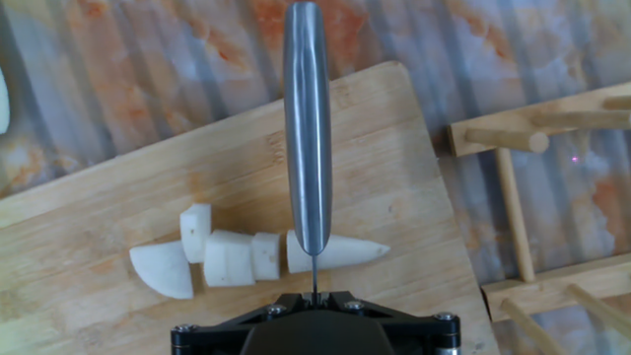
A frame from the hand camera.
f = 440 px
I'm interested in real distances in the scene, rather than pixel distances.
Measured point to point, point (579, 285) and point (455, 116) are 13.9 cm apart.
Measured point to point, point (581, 122) and point (359, 235) are 14.3 cm apart.
Measured point to point, point (548, 190) and point (178, 191) are 24.9 cm apart.
